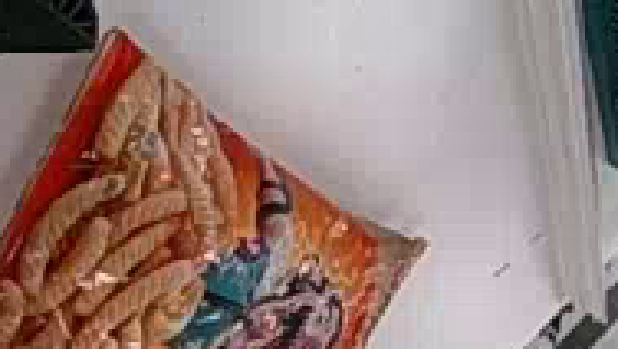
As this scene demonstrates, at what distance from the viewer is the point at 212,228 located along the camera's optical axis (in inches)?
10.65

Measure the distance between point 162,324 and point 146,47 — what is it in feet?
0.34

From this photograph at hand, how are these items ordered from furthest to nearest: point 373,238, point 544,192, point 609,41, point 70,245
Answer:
point 544,192 > point 609,41 > point 373,238 > point 70,245

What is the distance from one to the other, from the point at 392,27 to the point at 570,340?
2784mm

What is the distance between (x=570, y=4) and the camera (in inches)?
13.69

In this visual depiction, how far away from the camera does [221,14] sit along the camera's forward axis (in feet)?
0.94

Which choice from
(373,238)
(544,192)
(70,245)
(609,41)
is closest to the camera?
(70,245)

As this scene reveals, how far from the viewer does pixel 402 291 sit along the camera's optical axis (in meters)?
0.46

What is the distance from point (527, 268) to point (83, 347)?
15.32 inches

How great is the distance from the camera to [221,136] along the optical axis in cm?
27.9

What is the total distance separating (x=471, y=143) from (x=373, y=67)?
0.11m

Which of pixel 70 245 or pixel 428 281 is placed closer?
pixel 70 245

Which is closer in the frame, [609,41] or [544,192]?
[609,41]

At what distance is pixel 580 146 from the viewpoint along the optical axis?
43.0 centimetres

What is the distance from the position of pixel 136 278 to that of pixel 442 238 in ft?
0.82

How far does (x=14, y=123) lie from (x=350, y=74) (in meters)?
0.15

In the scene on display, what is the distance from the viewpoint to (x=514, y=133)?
44.8 cm

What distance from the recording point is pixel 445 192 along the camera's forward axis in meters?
0.43

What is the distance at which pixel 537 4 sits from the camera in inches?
14.34

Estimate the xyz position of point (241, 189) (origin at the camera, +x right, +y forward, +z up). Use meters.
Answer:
(-0.026, 0.282, -0.006)

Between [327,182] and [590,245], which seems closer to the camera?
[327,182]

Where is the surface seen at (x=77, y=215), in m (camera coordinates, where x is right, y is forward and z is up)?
(-0.077, 0.243, -0.014)

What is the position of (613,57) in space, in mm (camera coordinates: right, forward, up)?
(192, 443, 73)
